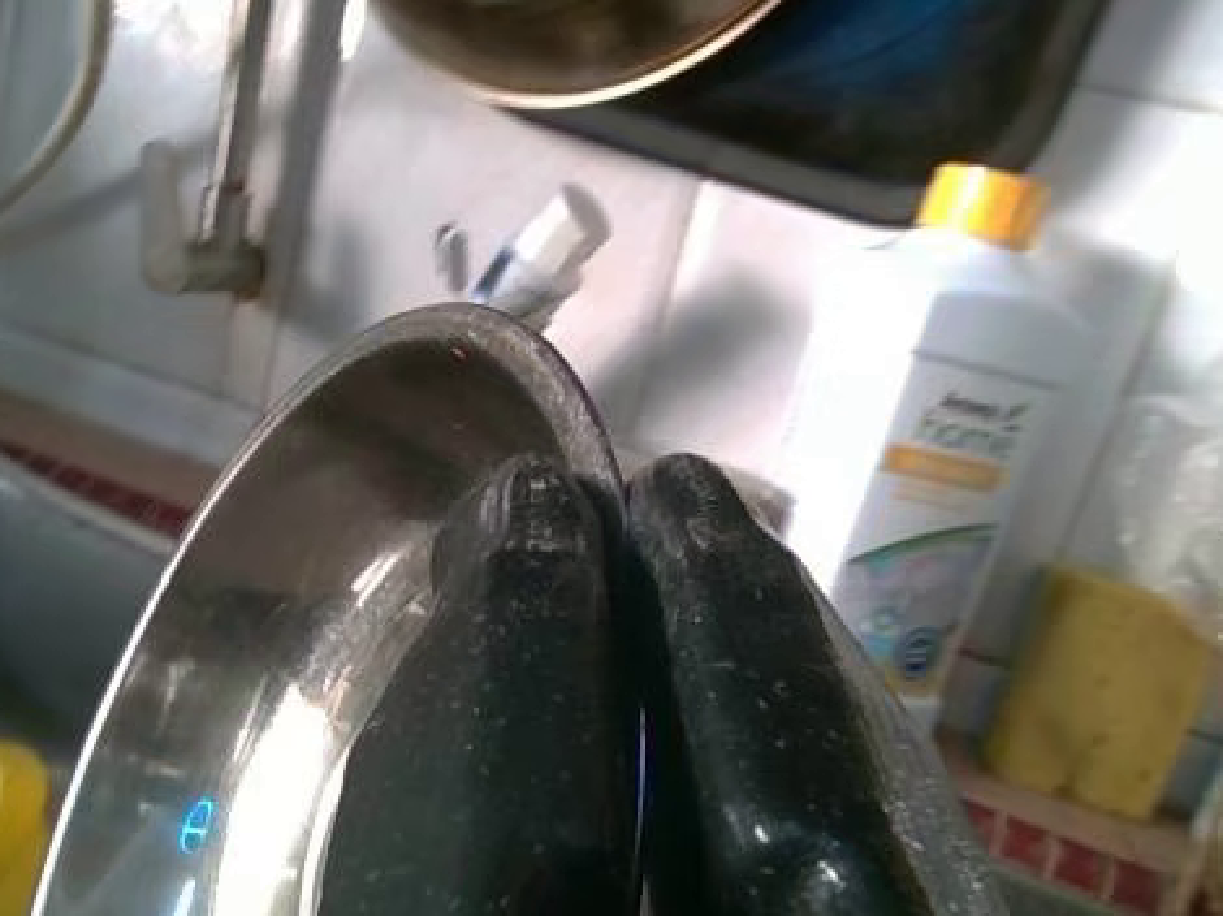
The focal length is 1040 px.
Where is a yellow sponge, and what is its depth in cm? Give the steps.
Location: (1115, 672)
Opposite edges: (1066, 794), (1143, 592)
Size in the image = √((1143 − 1066)² + (794 − 592)²) = 216 px
Real size ≈ 9.0 cm
Depth = focal length × real size ÷ size in the image = 1040 × 9.0 ÷ 216 = 43.3 cm
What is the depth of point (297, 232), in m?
0.533
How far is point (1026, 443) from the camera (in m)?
0.377
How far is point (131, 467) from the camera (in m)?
0.534
